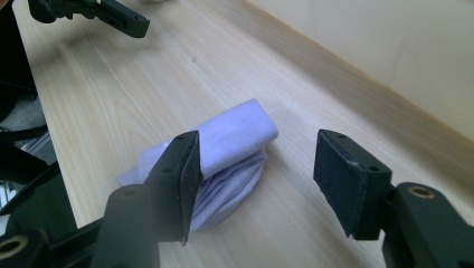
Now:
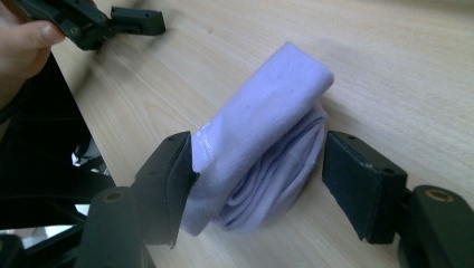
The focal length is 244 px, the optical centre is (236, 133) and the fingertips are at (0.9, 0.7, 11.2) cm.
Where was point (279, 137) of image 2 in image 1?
[231, 164]
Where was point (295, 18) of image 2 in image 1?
[263, 78]
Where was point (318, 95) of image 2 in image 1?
[265, 142]
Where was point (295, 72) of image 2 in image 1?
[254, 122]
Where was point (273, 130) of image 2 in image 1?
[228, 158]
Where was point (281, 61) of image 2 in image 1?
[246, 111]
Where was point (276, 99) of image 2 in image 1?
[236, 137]
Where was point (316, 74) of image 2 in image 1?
[267, 128]
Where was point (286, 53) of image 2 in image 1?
[251, 106]
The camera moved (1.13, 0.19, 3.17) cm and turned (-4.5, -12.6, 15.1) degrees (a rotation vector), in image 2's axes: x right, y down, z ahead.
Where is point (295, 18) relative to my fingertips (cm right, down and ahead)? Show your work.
In image 1: (263, 78)
Lens distortion: small
With the camera's turn undone = (263, 78) rotated by (4.5, 12.6, -15.1) degrees = (301, 42)
Parallax in y = 42 - 18 = 24 px
Pixels from centre = 42 - 133 = -91 px
Depth = (focal length · move down - pixels from centre · move ahead) / parallax = (244 · 0.19 - (-91) · 3.17) / 24 = (46.36 - (-288.47)) / 24 = 334.83 / 24 = 14.0 cm
Right of the camera = (x - centre x) · depth / focal length = (295 - 236) · 14.0 / 244 = 3.4 cm
Down from the camera = (y - centre y) · depth / focal length = (18 - 133) · 14.0 / 244 = -6.6 cm
From the fingertips = (right, down, depth) - fingertips = (3.4, -6.6, 14.0) - (0.9, 0.7, 11.2) = (2.5, -7.3, 2.8) cm
Between the fingers? no
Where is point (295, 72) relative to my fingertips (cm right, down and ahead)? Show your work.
In image 1: (254, 122)
Lens distortion: small
With the camera's turn undone = (254, 122) rotated by (4.5, 12.6, -15.1) degrees = (303, 90)
Parallax in y = 90 - 72 = 18 px
Pixels from centre = 90 - 133 = -43 px
Depth = (focal length · move down - pixels from centre · move ahead) / parallax = (244 · 0.19 - (-43) · 3.17) / 18 = (46.36 - (-136.31)) / 18 = 182.67 / 18 = 10.1 cm
Right of the camera = (x - centre x) · depth / focal length = (295 - 236) · 10.1 / 244 = 2.4 cm
Down from the camera = (y - centre y) · depth / focal length = (72 - 133) · 10.1 / 244 = -2.5 cm
From the fingertips = (right, down, depth) - fingertips = (2.4, -2.5, 10.1) - (0.9, 0.7, 11.2) = (1.5, -3.2, -1.1) cm
Between the fingers? no
